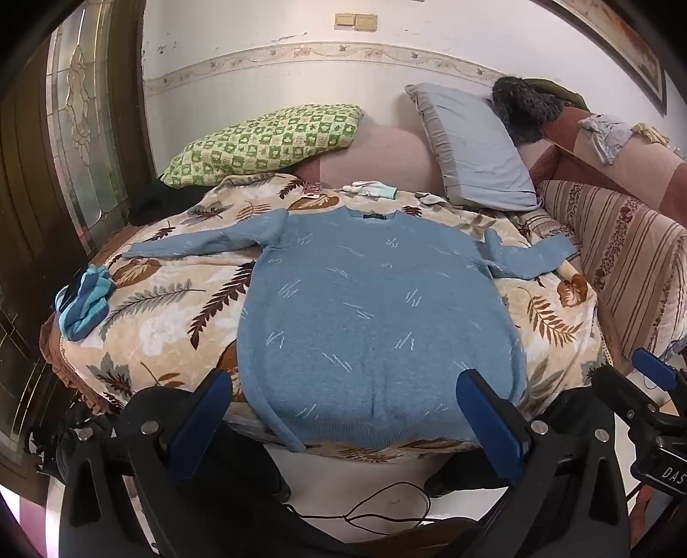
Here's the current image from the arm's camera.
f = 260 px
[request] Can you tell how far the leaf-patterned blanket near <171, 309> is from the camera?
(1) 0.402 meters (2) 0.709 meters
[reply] 1
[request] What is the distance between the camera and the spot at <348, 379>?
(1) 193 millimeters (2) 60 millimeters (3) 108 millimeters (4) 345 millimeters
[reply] 4
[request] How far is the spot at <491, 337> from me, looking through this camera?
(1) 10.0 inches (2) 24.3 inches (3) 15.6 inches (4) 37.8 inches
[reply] 3
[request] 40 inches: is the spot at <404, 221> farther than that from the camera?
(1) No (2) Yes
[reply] 1
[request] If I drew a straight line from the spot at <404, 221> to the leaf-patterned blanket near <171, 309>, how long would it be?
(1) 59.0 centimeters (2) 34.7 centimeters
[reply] 1
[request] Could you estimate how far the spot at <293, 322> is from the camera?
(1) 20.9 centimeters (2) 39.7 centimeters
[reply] 2
